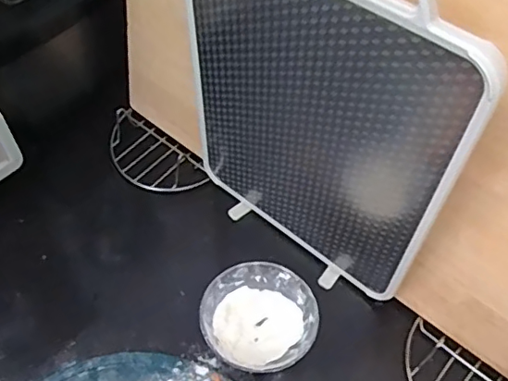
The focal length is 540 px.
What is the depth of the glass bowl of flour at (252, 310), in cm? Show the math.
Edges: (199, 317), (319, 317)
Physical span ≈ 13.2 cm
Span in the image = 319 − 199 = 120 px
Distance = focal length × physical span ÷ span in the image = 540 × 13.2 ÷ 120 = 59.4 cm
